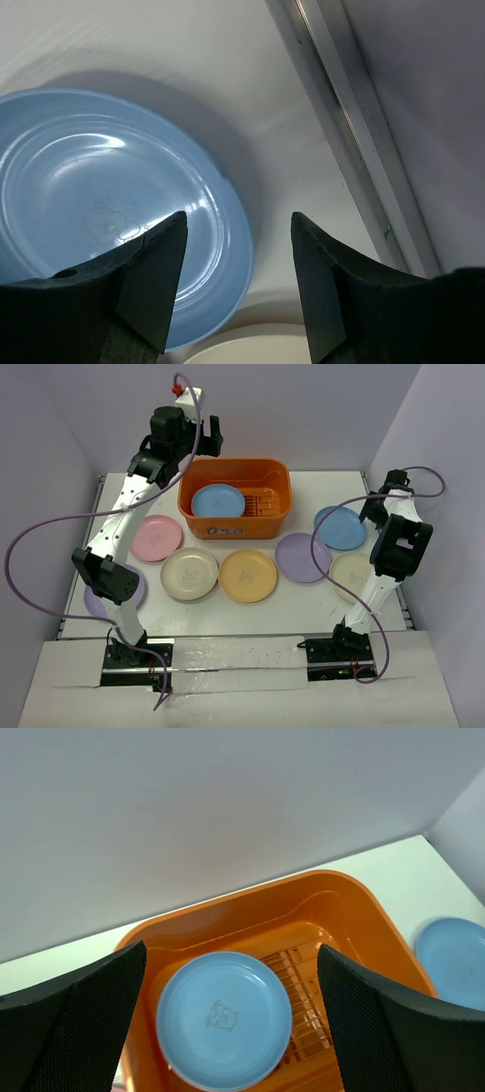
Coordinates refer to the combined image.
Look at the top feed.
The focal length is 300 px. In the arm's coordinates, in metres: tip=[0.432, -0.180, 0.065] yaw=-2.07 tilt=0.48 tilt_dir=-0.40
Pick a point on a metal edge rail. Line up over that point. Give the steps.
Metal edge rail: pixel (355, 136)
Spot straight below the gripper: (244, 179)
Error right in the picture ~ 0.073 m
Error up in the picture ~ 0.025 m
Picture right, in the arm's axes = (cos(yaw), sin(yaw)) = (cos(-2.07), sin(-2.07)) = (-0.479, -0.878)
Picture up, in the arm's axes = (-sin(yaw), cos(yaw)) = (0.878, -0.479)
Move = error right * picture right + error up * picture up = 0.073 * (-0.479, -0.878) + 0.025 * (0.878, -0.479) = (-0.013, -0.076) m
Goal = tip + move = (0.432, -0.180) + (-0.013, -0.076) = (0.419, -0.256) m
Distance to move = sqrt((-0.013)**2 + (-0.076)**2) = 0.077 m
Lined up before moving (within 0.02 m)? 0.077 >= 0.02, so no
